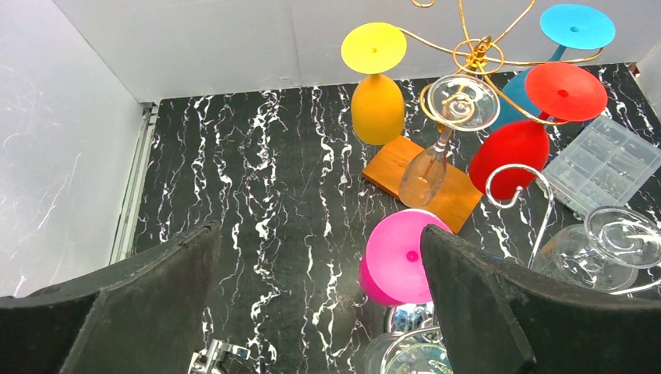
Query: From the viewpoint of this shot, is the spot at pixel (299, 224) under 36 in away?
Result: yes
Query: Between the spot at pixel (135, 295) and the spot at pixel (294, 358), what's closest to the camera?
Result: The spot at pixel (135, 295) sits closer.
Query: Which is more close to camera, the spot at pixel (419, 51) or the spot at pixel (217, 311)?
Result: Looks like the spot at pixel (217, 311).
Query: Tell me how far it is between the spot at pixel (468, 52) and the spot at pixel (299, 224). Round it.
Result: Roughly 21 in.
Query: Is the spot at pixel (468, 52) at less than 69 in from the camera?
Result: yes
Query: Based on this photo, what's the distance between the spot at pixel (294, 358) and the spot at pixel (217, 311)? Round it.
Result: It's about 6 in.
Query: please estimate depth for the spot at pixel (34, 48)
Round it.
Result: About 21 in from the camera.
